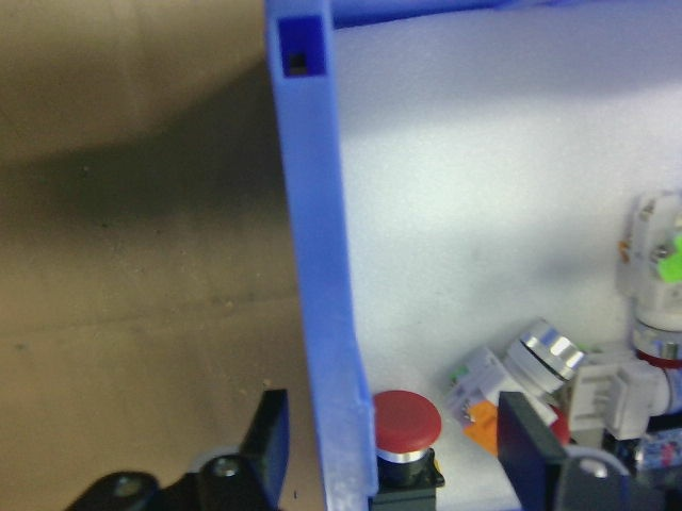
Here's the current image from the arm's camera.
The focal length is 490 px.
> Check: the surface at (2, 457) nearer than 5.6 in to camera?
No.
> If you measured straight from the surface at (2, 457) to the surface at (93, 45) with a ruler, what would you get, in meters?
That's roughly 0.253 m.
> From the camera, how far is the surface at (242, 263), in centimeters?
Estimated at 28.3 cm.
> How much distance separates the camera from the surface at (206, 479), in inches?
It's roughly 4.3 in from the lens.
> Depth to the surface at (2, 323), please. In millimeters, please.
Its depth is about 279 mm.
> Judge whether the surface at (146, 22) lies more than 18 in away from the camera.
No.
